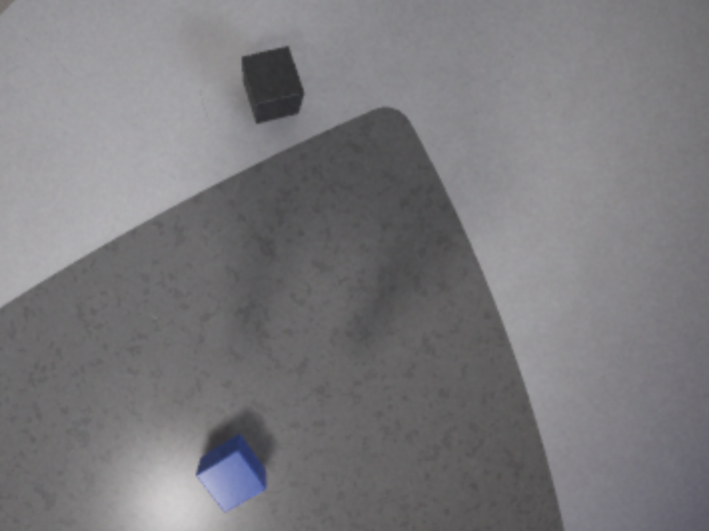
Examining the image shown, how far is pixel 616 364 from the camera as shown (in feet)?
0.885

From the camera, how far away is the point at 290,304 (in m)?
0.229

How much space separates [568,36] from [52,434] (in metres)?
0.373

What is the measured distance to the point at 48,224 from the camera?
206 mm

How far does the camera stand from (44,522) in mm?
201

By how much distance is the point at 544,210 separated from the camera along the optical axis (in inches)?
10.19

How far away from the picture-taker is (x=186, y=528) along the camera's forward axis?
8.56 inches

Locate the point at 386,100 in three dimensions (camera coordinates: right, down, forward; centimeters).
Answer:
(1.9, -8.3, 24.1)

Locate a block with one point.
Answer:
(232, 474)

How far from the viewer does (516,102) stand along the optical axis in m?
0.257

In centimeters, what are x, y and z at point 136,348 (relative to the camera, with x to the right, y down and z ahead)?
(-10.3, 3.9, 21.4)

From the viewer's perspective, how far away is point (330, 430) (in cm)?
23.3
